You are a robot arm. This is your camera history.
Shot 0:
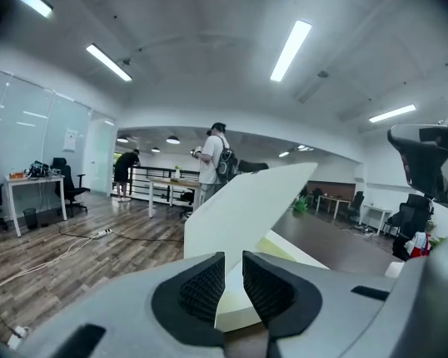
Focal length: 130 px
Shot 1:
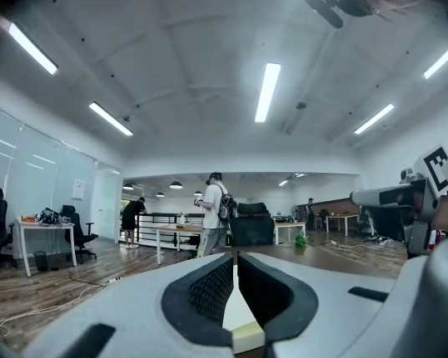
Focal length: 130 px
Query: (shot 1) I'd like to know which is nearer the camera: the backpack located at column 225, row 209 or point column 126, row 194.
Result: The backpack located at column 225, row 209 is closer to the camera.
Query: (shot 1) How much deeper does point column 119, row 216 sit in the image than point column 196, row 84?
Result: 0.91 meters more distance.
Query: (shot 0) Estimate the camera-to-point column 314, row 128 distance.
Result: The depth is 2.98 meters.
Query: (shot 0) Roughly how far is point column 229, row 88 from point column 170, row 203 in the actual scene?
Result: approx 3.45 meters
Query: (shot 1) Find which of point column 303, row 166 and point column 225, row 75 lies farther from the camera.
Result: Point column 303, row 166, I'd say.
